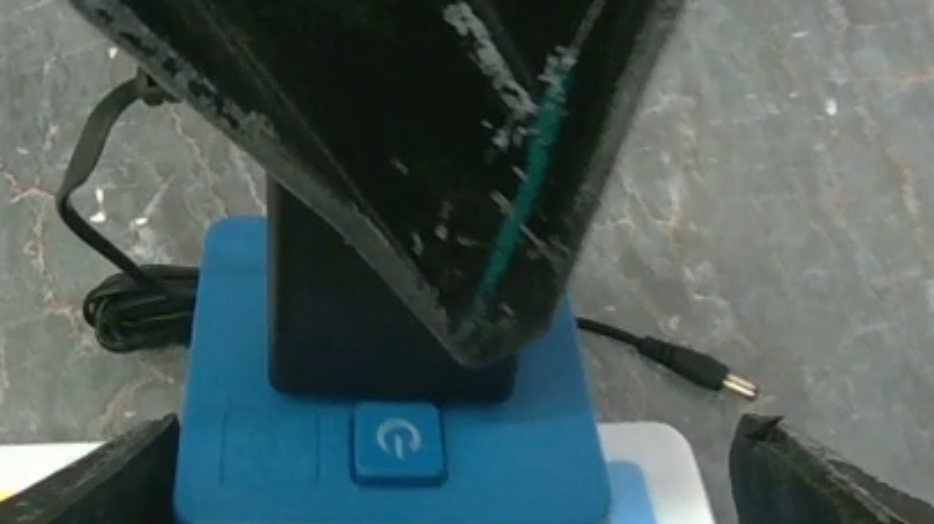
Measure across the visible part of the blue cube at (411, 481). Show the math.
Physical size ≈ 5.7 cm
Edge pixels: (180, 452), (609, 506)
Size in the image = √((609 - 180)² + (506 - 452)²) = 432 px
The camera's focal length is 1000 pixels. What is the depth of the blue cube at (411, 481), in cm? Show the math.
Distance = focal length × physical size / size in the image = 1000 × 5.7 / 432 = 13.2 cm
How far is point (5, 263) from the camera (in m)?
0.241
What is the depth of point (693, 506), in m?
0.210
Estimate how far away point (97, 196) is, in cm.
25.2
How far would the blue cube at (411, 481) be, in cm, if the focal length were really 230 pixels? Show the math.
Distance = focal length × physical size / size in the image = 230 × 5.7 / 432 = 3.0 cm
